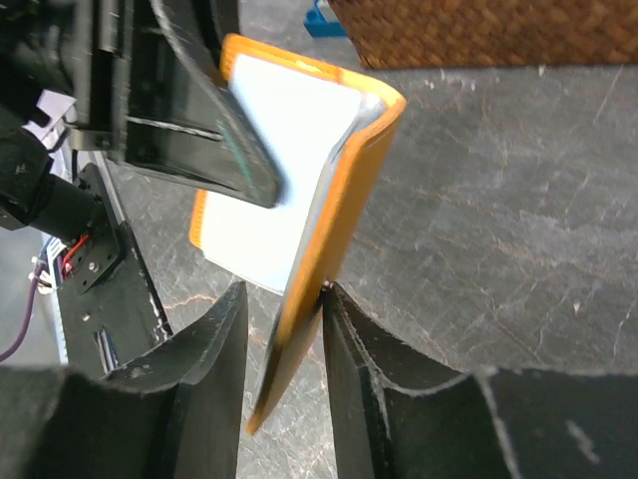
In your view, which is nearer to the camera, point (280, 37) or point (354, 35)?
point (354, 35)

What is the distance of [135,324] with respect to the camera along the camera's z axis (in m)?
0.384

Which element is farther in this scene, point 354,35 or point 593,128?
point 354,35

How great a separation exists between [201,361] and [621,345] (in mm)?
210

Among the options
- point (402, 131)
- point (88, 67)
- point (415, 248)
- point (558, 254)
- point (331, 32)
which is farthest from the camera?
point (331, 32)

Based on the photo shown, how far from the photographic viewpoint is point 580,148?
256 mm

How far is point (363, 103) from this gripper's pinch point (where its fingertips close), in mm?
72

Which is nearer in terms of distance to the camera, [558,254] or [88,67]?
[88,67]

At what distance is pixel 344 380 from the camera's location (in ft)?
0.295

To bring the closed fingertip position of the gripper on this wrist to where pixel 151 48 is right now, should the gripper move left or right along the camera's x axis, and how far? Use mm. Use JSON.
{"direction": "left", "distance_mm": 63}

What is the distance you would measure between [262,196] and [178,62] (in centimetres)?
7.4

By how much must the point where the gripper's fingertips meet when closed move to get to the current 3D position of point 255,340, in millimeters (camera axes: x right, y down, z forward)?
(-35, 57, 163)

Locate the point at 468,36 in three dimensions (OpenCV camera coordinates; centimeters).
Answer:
(9.8, -13.4, 29.1)

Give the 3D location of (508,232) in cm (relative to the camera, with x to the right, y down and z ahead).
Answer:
(10.9, -0.4, 25.6)

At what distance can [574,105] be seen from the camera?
0.880ft

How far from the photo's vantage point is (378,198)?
12.25 inches

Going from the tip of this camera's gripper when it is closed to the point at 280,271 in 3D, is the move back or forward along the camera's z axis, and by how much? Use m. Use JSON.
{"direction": "forward", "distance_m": 0.044}

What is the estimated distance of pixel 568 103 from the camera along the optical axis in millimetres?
270

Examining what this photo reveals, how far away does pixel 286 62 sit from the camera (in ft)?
0.557

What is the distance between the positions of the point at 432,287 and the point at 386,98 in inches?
5.72

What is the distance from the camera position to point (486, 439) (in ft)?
0.113

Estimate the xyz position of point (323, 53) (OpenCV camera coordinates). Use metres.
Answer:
(0.004, -0.176, 0.410)

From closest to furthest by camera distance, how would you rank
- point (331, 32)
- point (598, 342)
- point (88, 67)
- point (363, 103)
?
point (363, 103), point (88, 67), point (598, 342), point (331, 32)

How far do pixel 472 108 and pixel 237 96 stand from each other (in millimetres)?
187

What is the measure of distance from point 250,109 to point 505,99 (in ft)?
0.633

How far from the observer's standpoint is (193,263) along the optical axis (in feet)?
1.243

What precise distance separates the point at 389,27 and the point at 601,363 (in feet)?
0.814
